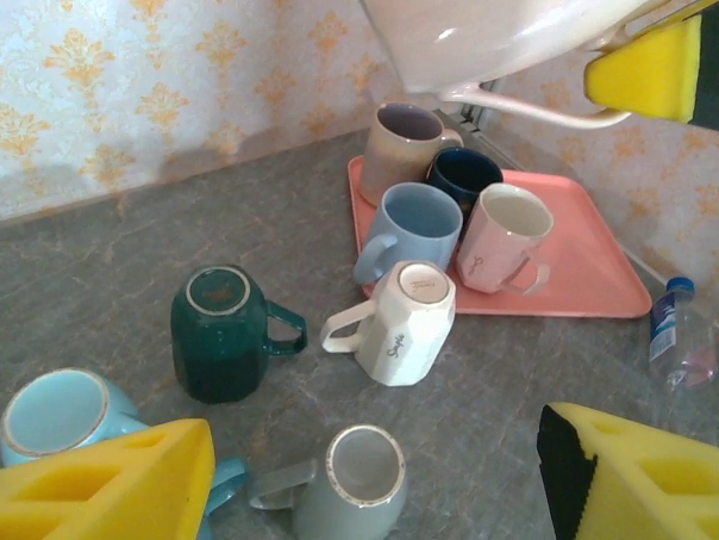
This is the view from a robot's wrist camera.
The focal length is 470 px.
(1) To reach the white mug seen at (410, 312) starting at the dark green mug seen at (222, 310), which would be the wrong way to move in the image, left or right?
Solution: left
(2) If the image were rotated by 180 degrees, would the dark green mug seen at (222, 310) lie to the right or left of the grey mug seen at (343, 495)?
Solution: right
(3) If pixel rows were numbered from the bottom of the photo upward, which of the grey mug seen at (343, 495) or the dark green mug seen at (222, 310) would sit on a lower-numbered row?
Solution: the grey mug
